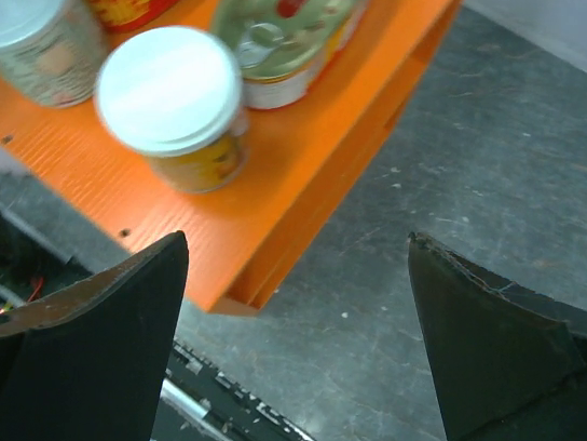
How far is the lid at column 168, row 87 from me, looking through this camera (cm)? Just the number. 19.6
check: width of the lid at column 168, row 87 < 5cm? No.
please estimate depth for the small white-lidded can at column 27, row 24
Measure in cm. Just the number. 20.8
